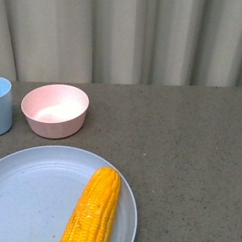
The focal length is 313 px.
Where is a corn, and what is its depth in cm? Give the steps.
Pixel: (89, 219)
Edge pixels: (71, 215), (112, 229)
Apparent size = sqrt((112 - 71)^2 + (229 - 215)^2) = 43 px
True size ≈ 4.9 cm
Distance from the camera = focal length * true size / apparent size = 313 * 4.9 / 43 = 35.7 cm
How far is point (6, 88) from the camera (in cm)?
54.5
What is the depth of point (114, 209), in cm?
37.6
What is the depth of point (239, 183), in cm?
45.5
